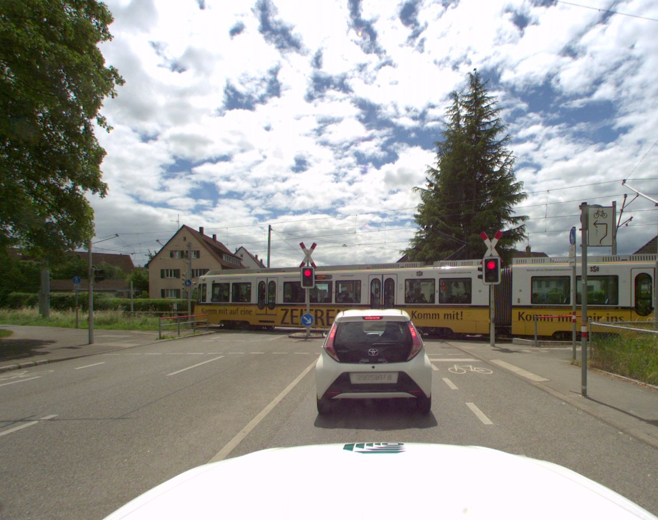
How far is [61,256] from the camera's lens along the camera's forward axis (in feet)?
52.9

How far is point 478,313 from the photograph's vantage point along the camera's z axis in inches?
625

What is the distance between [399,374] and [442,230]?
857 inches

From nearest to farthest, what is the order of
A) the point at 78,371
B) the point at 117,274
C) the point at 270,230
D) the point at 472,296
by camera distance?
the point at 78,371
the point at 472,296
the point at 270,230
the point at 117,274

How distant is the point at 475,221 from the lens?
26757mm

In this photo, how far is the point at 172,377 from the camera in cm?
820

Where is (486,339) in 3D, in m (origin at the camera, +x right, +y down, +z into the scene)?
(7.34, 3.64, 16.31)

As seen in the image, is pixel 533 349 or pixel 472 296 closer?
pixel 533 349

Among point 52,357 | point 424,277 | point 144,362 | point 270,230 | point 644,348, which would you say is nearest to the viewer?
point 644,348

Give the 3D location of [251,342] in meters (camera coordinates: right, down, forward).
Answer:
(-3.10, 3.36, 15.29)

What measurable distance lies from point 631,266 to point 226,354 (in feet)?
50.1

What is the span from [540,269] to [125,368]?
49.7 feet

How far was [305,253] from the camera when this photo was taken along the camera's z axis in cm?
1738

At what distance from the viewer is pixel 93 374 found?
29.1ft

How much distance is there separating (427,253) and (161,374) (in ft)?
70.6

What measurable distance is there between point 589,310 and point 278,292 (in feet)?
51.2

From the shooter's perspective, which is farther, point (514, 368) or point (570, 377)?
point (514, 368)

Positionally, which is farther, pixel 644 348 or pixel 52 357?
pixel 52 357

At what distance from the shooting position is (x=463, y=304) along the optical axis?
16.3 metres

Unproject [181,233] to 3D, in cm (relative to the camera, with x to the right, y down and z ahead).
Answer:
(-2101, -345, 5729)

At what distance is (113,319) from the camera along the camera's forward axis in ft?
77.6

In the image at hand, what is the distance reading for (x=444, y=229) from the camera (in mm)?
24816

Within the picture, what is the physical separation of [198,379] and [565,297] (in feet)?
51.0
